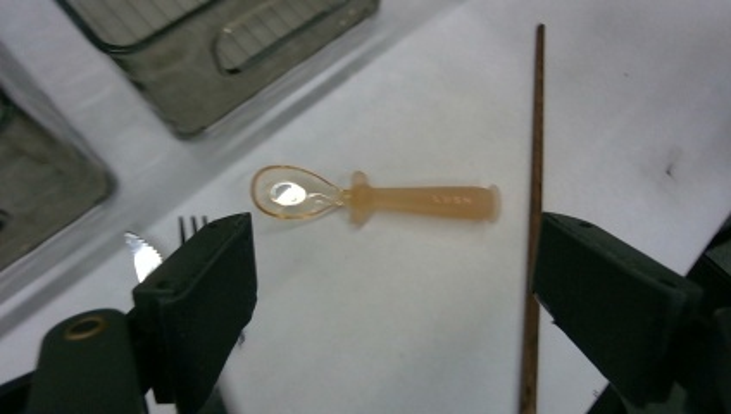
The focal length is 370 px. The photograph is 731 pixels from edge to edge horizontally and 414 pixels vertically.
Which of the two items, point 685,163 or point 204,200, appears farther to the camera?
point 685,163

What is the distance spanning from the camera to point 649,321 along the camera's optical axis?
0.065 m

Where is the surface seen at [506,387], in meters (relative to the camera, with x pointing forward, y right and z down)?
(0.191, 0.073, 0.093)

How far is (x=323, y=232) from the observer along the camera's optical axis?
0.197m

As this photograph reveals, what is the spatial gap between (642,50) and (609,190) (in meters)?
0.115

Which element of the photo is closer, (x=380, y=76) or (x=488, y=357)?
(x=488, y=357)

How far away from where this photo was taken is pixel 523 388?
0.192 meters

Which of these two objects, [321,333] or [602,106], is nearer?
[321,333]

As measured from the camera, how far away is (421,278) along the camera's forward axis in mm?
198

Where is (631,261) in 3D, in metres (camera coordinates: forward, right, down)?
(0.071, 0.052, 0.011)

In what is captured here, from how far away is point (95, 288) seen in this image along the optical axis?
0.175 metres

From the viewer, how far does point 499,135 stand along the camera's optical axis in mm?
227

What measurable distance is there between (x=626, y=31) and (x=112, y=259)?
1.160 feet

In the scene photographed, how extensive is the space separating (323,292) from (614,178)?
0.631 ft

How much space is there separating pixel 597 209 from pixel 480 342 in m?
0.110

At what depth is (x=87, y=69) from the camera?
200mm

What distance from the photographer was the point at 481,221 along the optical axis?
0.211 meters

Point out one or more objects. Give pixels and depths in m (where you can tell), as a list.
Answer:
- stick (533, 214)
- spoon (380, 199): 0.196 m
